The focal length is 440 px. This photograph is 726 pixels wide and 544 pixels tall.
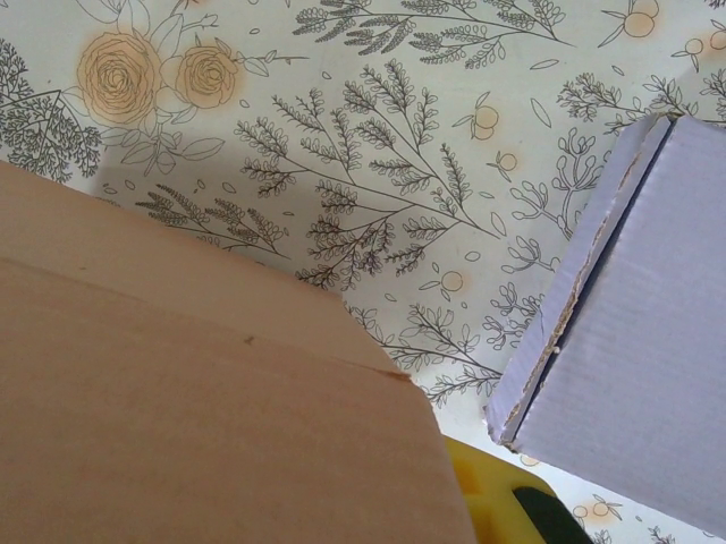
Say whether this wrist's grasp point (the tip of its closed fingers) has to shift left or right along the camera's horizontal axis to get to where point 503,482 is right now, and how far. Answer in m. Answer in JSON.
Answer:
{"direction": "right", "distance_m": 0.019}

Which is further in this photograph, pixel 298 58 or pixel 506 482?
pixel 298 58

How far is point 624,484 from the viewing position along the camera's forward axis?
0.16m

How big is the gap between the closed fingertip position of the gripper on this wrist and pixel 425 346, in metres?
0.11

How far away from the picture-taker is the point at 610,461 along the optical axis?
0.536 ft

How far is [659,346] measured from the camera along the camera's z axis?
155 millimetres

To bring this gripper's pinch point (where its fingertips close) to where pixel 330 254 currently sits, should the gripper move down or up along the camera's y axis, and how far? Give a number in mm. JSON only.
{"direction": "up", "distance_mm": 43}

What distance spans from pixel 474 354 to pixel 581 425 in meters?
0.05

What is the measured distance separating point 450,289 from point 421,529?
143mm

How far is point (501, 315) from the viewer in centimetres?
19.3

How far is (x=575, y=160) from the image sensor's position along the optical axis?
0.18 m

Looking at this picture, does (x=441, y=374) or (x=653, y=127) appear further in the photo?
(x=441, y=374)

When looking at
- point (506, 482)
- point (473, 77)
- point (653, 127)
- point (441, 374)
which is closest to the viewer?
point (506, 482)

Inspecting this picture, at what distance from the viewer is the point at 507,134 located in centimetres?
18.2

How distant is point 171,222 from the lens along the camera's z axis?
203 mm

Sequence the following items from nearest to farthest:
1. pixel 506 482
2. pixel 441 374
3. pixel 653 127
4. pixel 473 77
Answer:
pixel 506 482 < pixel 653 127 < pixel 473 77 < pixel 441 374

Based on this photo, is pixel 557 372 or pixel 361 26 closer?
pixel 557 372

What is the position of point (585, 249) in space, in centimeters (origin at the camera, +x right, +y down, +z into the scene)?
(7.8, -0.8, 15.6)

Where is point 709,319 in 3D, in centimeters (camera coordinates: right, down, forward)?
(11.9, 1.6, 15.2)

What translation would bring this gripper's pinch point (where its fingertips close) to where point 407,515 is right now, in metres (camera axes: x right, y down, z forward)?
(0.004, -0.004, -0.036)

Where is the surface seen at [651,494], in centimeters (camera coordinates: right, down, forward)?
(10.7, 8.3, 16.3)

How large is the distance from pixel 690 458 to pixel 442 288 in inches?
4.33

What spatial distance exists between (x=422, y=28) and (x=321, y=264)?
0.11 m

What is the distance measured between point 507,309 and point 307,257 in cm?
9.1

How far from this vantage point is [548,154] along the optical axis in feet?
0.59

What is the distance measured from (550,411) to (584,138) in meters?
0.11

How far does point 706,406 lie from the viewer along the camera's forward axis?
157 mm
